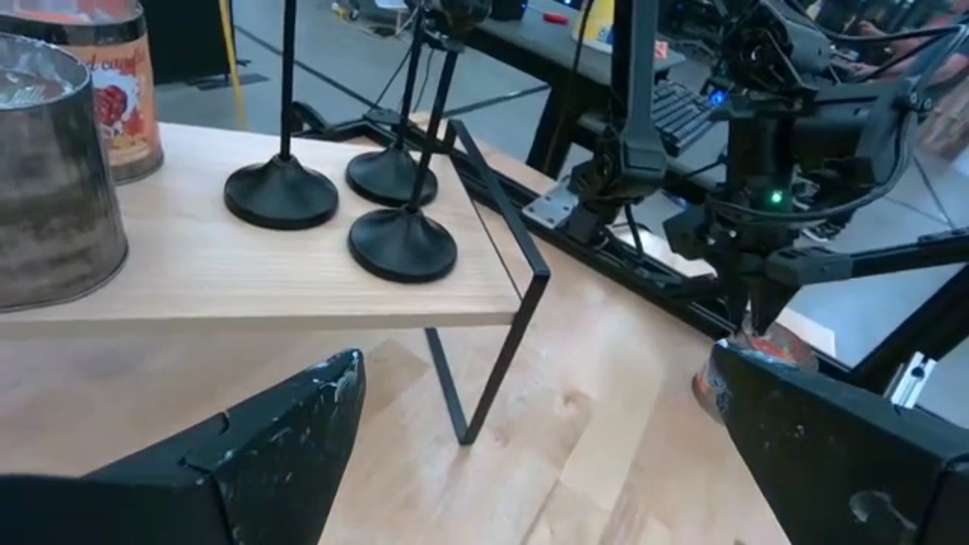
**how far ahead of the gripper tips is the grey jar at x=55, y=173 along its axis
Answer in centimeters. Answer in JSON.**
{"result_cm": 8.9}

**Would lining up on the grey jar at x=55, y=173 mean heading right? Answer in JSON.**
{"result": false}

